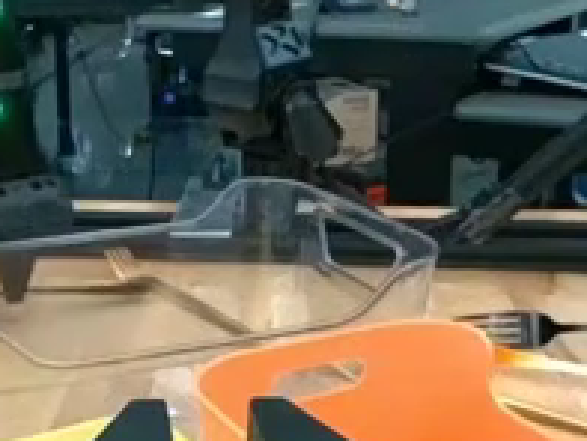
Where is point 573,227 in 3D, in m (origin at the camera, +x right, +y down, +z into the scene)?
(0.212, 0.007, 0.804)

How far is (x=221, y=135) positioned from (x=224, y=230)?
0.261 ft

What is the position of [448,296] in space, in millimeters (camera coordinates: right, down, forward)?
(104, 54, 705)

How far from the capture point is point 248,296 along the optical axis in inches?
27.17

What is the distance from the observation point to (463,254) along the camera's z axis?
769 mm

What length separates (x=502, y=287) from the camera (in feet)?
2.367

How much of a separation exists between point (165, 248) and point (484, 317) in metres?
0.238

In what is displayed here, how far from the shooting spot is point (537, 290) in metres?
0.724

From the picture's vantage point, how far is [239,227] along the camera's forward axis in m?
0.717

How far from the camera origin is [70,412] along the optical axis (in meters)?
0.490

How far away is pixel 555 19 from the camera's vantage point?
1.213 metres

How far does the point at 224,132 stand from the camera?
0.748 metres

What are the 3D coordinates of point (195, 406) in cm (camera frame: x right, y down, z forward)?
(-3.9, 7.3, 37.2)

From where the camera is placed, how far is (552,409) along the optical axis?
1.790 feet

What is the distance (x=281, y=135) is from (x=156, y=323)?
18.6 cm
